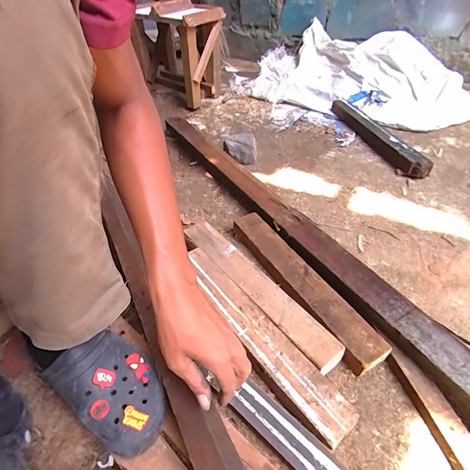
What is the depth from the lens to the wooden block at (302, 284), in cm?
60.4
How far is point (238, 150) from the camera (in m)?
0.93
